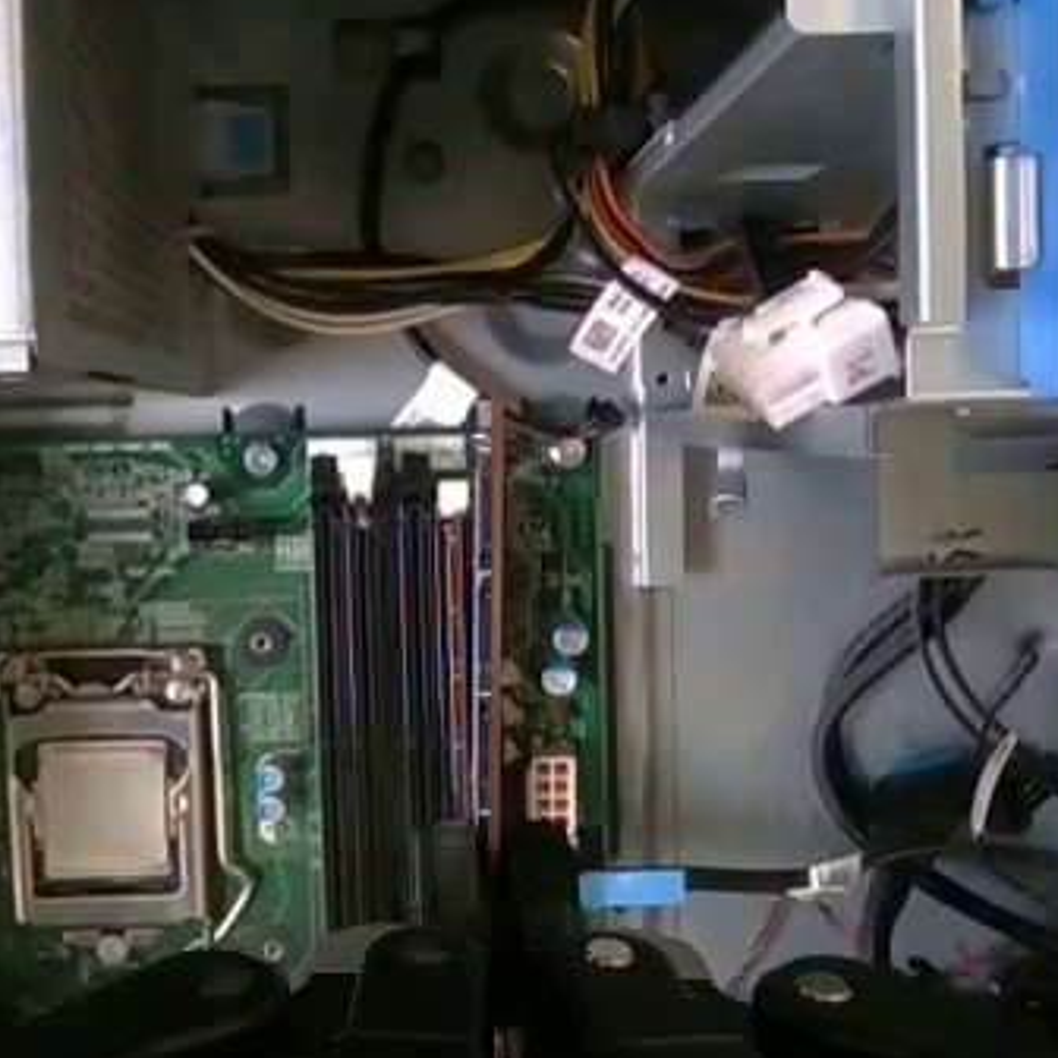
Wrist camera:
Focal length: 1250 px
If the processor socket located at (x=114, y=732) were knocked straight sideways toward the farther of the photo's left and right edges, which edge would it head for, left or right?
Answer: right
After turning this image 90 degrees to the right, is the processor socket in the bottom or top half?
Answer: top
